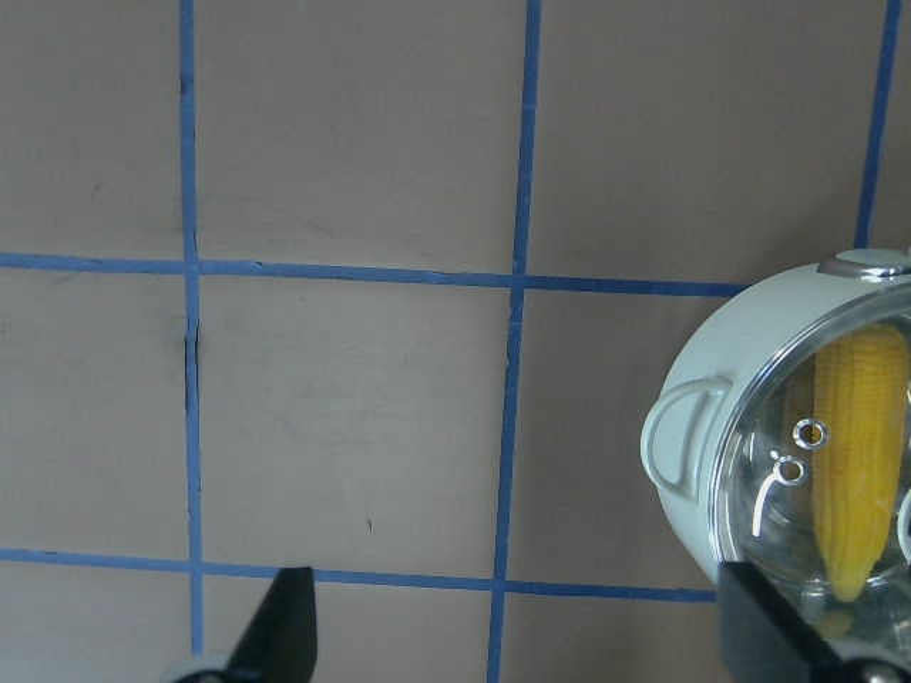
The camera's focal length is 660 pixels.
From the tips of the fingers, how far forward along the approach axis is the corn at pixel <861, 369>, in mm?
Approximately 226 mm.

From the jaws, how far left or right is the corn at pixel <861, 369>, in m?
0.223 m right, more or less.

